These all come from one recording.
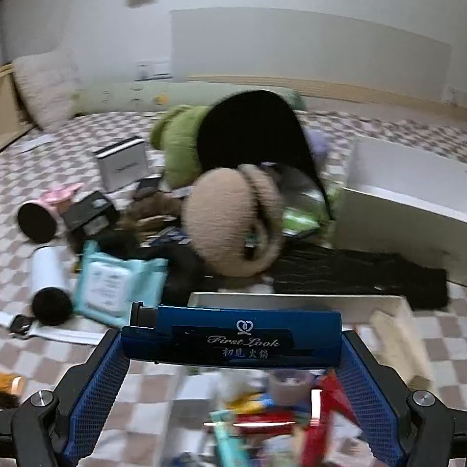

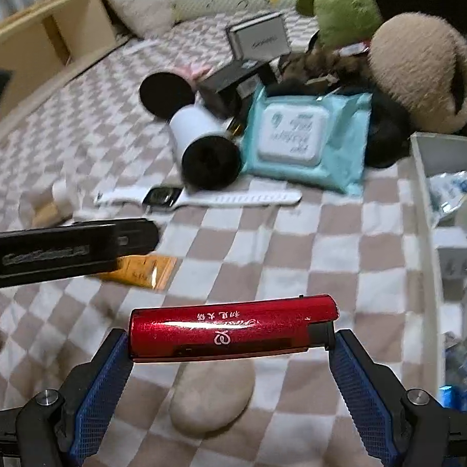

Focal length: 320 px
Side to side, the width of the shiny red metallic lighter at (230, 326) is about 0.8 in.
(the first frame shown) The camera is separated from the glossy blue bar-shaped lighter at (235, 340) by 4.2 in.
